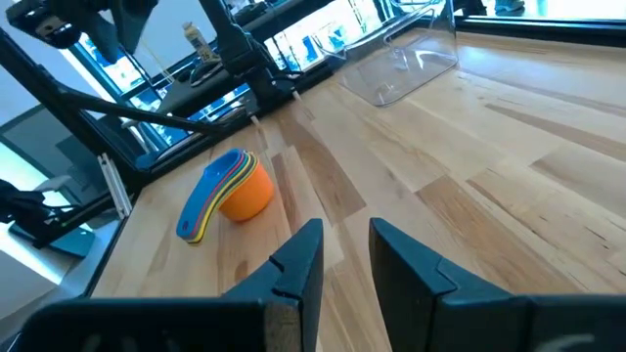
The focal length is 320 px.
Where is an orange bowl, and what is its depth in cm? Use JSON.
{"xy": [248, 199], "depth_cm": 39.9}
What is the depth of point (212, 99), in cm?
105.1
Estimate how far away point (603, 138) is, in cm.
26.0
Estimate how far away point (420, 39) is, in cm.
44.5
